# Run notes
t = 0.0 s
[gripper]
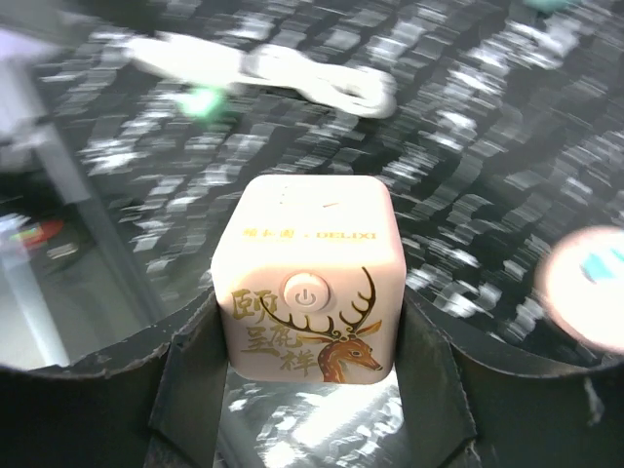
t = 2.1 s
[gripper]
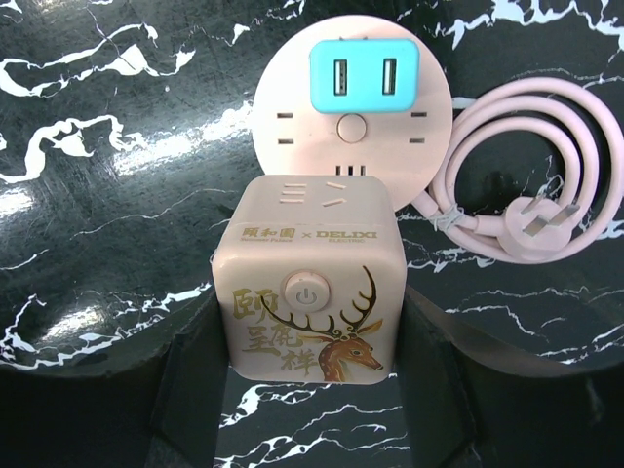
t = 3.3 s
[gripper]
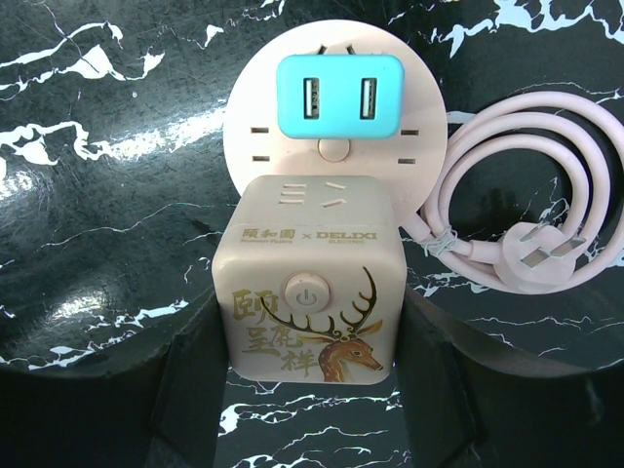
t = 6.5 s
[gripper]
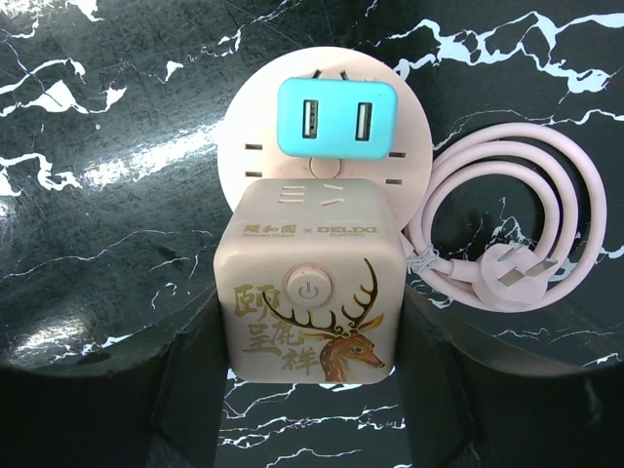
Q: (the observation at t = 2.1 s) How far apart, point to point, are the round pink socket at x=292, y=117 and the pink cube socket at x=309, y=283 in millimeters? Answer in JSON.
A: {"result_mm": 111}
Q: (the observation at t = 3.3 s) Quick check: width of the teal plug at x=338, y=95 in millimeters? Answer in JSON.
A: {"result_mm": 25}
